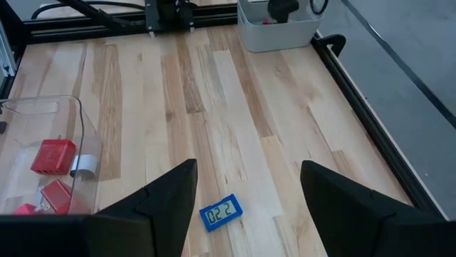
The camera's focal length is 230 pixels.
Query: Seen from the wrist camera, is moving the small red rectangular block located at column 54, row 157 toward the small blue clock a move to the right or to the left?
Result: right
Query: the spot where the white bin located at column 273, row 36 is: what camera-relative move (left/right, up/down, forward/back) gets the small blue clock located at column 221, row 213 there? (in cm)
Result: right 12.0, then up 35.7, then forward 19.5
Query: Is the gripper opening of 2 cm wide enough to fit around the small blue clock? Return a boolean.
Result: false
Query: With respect to the image's vertical axis, is the white bin located at column 273, row 36 displaced down or up from the small red rectangular block located at column 54, row 157?
Result: up
Query: Depth relative to the camera, the small red rectangular block located at column 54, row 157 vs the white bin located at column 273, row 36: closer or farther?
Result: closer
